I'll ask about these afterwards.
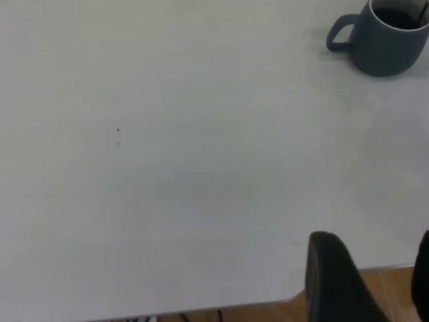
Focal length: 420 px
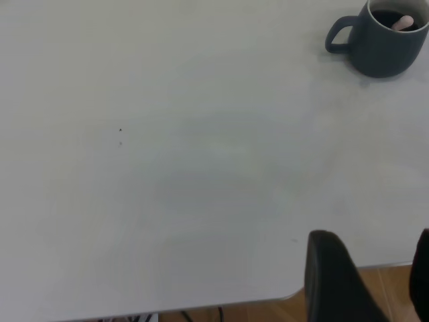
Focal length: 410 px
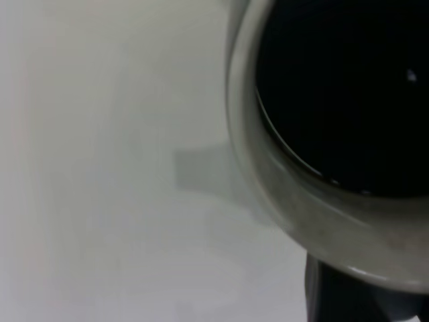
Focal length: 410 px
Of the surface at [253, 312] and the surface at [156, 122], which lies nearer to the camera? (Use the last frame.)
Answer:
The surface at [156, 122]
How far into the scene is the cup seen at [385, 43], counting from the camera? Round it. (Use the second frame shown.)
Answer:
About 52 cm
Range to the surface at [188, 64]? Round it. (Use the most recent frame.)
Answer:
About 18 cm
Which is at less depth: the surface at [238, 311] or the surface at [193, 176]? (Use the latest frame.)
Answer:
The surface at [193, 176]
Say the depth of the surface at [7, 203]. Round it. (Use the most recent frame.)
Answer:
About 23 cm
